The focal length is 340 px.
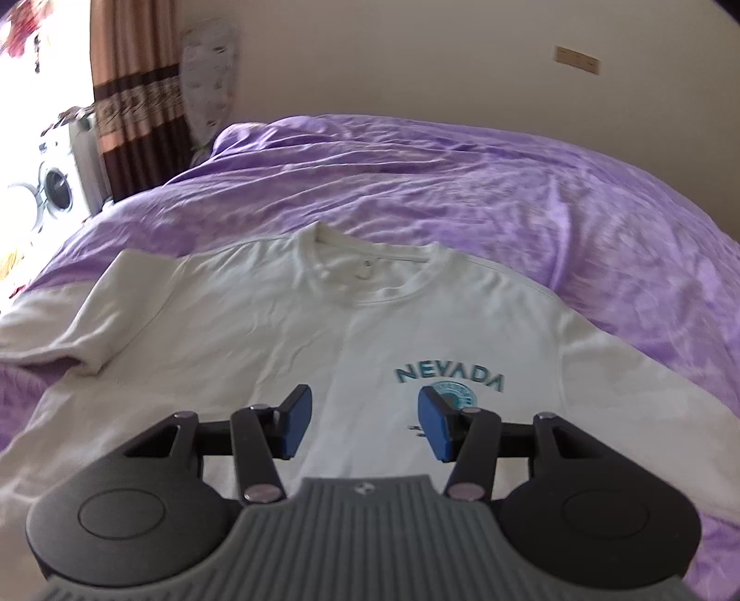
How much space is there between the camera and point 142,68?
1.075 metres

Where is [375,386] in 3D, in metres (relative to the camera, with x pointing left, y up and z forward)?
(-0.009, -0.065, 0.294)

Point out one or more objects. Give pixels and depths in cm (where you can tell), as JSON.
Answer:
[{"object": "purple bedspread", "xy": [509, 184], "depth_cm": 64.0}, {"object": "white long-sleeved shirt", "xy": [323, 332], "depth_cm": 34.1}, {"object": "washing machine", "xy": [56, 180]}]

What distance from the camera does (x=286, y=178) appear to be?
567mm

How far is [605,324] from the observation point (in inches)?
13.58

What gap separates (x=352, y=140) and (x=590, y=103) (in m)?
1.428

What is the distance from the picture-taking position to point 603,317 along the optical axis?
35.3 centimetres

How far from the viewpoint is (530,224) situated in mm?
498

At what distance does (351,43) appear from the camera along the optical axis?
1387 millimetres

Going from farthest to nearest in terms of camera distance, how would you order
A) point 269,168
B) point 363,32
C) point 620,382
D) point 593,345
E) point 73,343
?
point 363,32
point 269,168
point 593,345
point 620,382
point 73,343

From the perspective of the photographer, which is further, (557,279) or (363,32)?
(363,32)

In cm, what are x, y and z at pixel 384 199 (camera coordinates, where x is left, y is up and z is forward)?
(-3.0, 17.6, 53.2)

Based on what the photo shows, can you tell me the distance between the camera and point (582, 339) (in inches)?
12.66

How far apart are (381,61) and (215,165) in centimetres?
130.9

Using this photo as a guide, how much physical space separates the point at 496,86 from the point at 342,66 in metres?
0.797

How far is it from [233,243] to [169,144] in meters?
1.545

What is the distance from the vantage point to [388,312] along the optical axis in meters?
0.363

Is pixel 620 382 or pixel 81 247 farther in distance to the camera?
pixel 81 247
